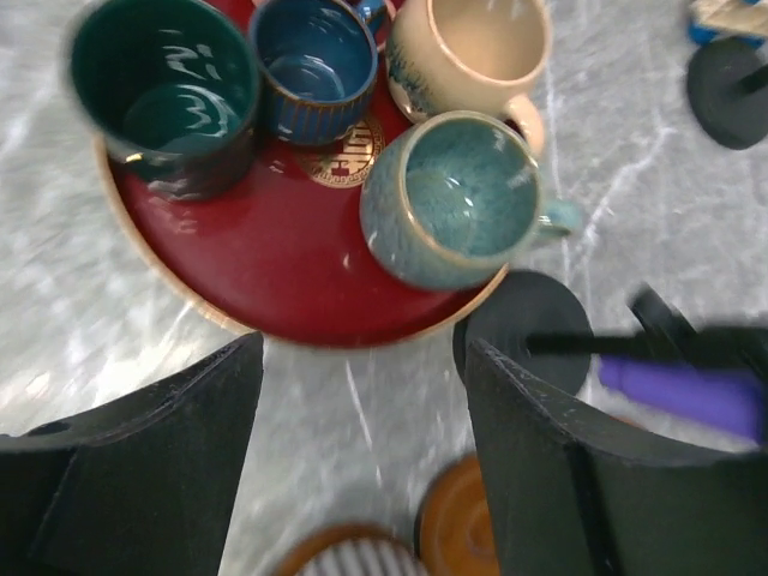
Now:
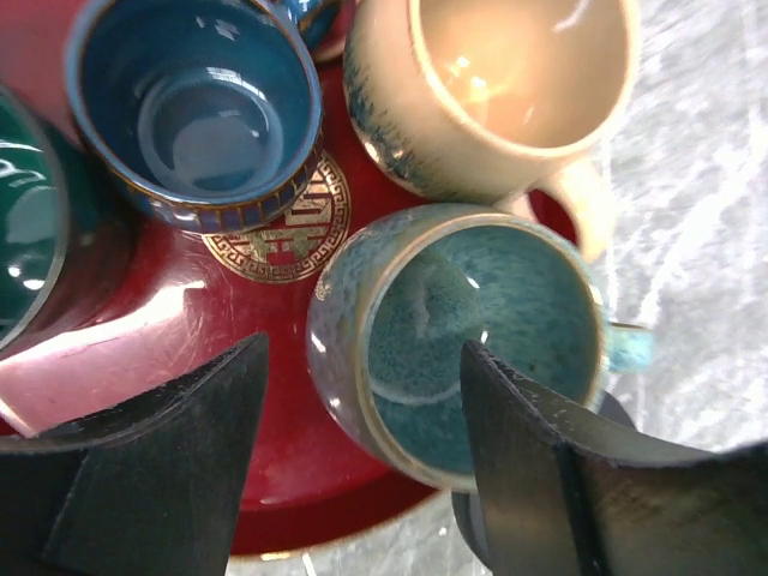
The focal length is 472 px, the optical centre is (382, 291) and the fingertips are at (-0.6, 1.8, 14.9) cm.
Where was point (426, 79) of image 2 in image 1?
[436, 38]
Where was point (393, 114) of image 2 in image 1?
[416, 64]
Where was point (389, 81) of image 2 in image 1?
[415, 43]
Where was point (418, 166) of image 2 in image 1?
[429, 97]
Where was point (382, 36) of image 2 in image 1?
[411, 19]
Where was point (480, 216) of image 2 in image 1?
[465, 114]
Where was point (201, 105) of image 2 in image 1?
[296, 77]
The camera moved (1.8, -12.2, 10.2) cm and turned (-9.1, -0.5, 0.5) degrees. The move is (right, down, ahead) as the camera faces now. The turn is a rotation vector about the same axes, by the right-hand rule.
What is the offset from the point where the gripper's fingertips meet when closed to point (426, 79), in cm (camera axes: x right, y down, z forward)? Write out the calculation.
Match in image 1: (436, 38)
Lens distortion: small
Without the rotation = (436, 38) rotated by (9.1, 0.5, -0.5) degrees = (443, -69)
Parallax in y = -69 - 79 = -148 px
Pixels from centre = -69 - 291 = -360 px
Depth = (focal length * move down - pixels from centre * move ahead) / parallax = (472 * (-12.2) - (-360) * 10.2) / (-148) = (-5758.4 - (-3672)) / (-148) = -2086.4 / (-148) = 14.1 cm
Right of the camera = (x - centre x) * depth / focal length = (426 - 382) * 14.1 / 472 = 1.3 cm
Down from the camera = (y - centre y) * depth / focal length = (79 - 291) * 14.1 / 472 = -6.3 cm
From the fingertips = (right, down, depth) - fingertips = (1.3, -6.3, 14.1) - (-0.6, 1.8, 14.9) = (1.9, -8.1, -0.8) cm
Is that point where the fingertips would close? no
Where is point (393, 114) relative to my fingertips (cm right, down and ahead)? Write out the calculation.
Match in image 1: (416, 64)
Lens distortion: small
Without the rotation = (416, 64) rotated by (9.1, 0.5, -0.5) degrees = (421, -37)
Parallax in y = -37 - 114 = -151 px
Pixels from centre = -37 - 291 = -328 px
Depth = (focal length * move down - pixels from centre * move ahead) / parallax = (472 * (-12.2) - (-328) * 10.2) / (-151) = (-5758.4 - (-3345.6)) / (-151) = -2412.8 / (-151) = 16.0 cm
Right of the camera = (x - centre x) * depth / focal length = (393 - 382) * 16.0 / 472 = 0.4 cm
Down from the camera = (y - centre y) * depth / focal length = (114 - 291) * 16.0 / 472 = -6.0 cm
From the fingertips = (right, down, depth) - fingertips = (0.4, -6.0, 16.0) - (-0.6, 1.8, 14.9) = (1.0, -7.8, 1.1) cm
Is that point where the fingertips would close? no
